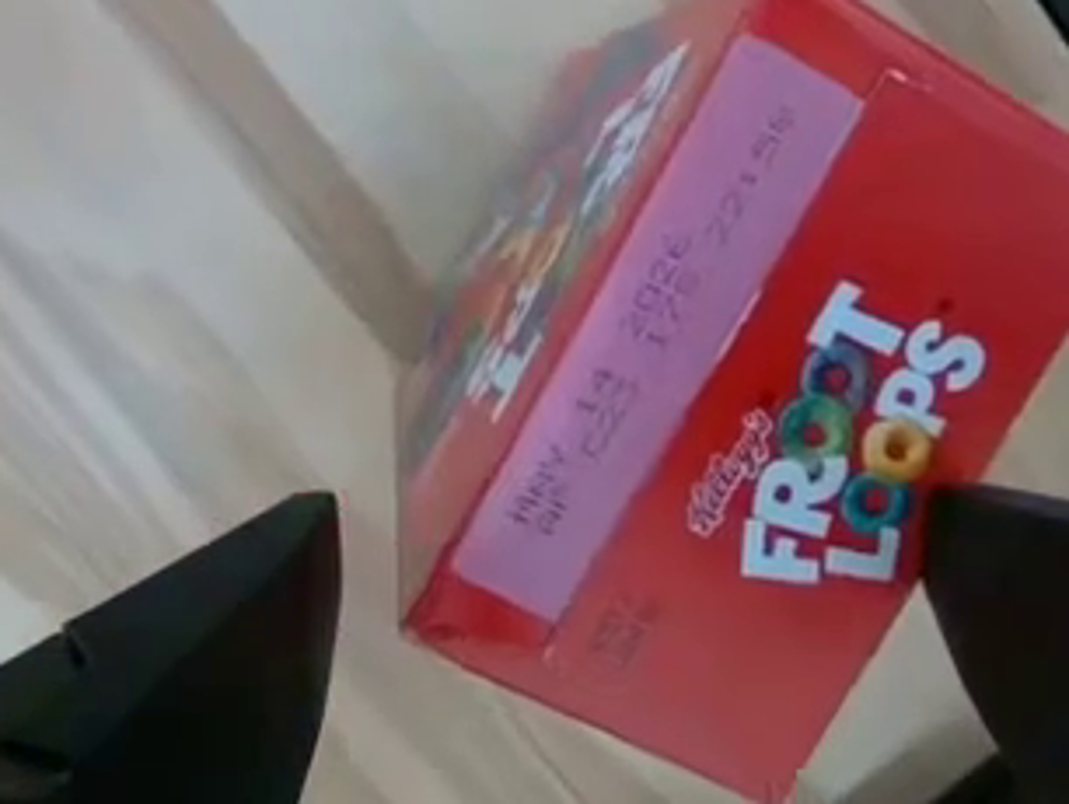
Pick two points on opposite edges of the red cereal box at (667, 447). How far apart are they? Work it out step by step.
Physical size ~ 6.8 cm
Endpoints: (519, 691), (918, 38)
Size in pixels = sqrt((918 - 519)**2 + (691 - 38)**2) = 765 px
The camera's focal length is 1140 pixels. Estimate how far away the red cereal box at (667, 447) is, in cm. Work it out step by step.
Distance from the camera = focal length * physical size / size in pixels = 1140 * 6.8 / 765 = 10.1 cm
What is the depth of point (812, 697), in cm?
10.7
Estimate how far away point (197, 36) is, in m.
0.208
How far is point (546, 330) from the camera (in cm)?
10.8
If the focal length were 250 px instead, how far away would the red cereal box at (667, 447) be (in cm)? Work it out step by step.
Distance from the camera = focal length * physical size / size in pixels = 250 * 6.8 / 765 = 2.2 cm
